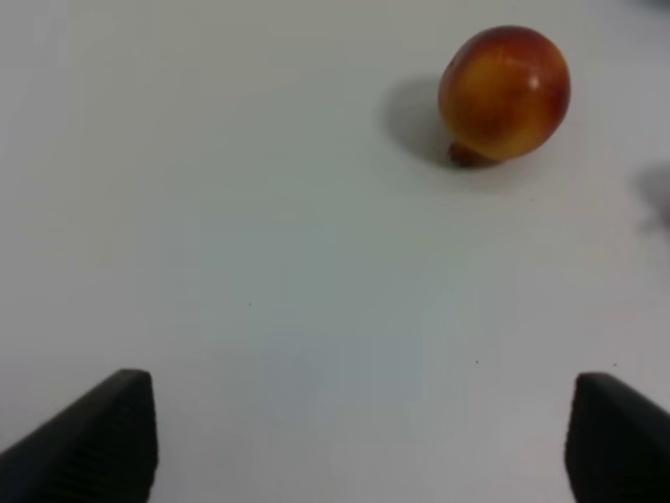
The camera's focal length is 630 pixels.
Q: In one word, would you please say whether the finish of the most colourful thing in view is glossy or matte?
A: Glossy
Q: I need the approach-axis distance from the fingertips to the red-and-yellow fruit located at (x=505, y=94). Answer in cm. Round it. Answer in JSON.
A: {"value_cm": 26}
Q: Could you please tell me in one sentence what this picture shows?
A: A round, red-and-orange object that looks like a fruit rests on a pale surface, with two dark gripper fingers at the bottom corners and dark blurry shapes at the right edge.
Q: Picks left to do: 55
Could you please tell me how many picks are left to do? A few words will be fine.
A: 55 picks left
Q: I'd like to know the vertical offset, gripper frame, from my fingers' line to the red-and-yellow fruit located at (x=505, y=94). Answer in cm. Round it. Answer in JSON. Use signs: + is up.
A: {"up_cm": 2}
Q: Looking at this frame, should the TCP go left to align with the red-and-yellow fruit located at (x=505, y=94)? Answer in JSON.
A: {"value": false}
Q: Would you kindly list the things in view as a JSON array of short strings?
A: ["round red-and-orange fruit-like object", "pale surface", "two dark gripper fingers", "dark blurry shapes at the right edge"]
